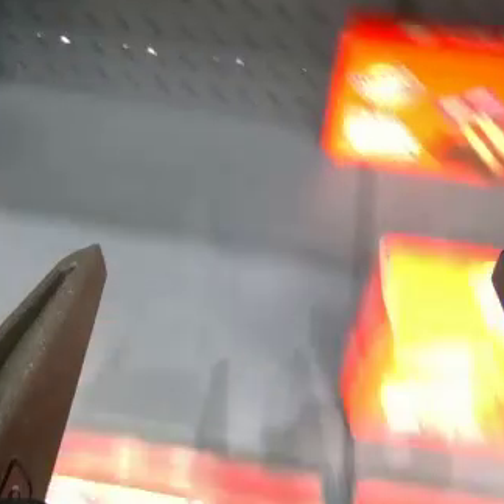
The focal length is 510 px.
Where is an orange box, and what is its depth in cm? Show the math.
Location: (472, 106)
Edges: (465, 183), (486, 32)
Apparent size = sqrt((486 - 465)^2 + (183 - 32)^2) = 152 px
Actual size: about 11.4 cm
Depth = focal length * actual size / apparent size = 510 * 11.4 / 152 = 38.2 cm
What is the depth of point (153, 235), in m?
0.371
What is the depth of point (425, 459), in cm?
28.6
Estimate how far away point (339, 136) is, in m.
0.404
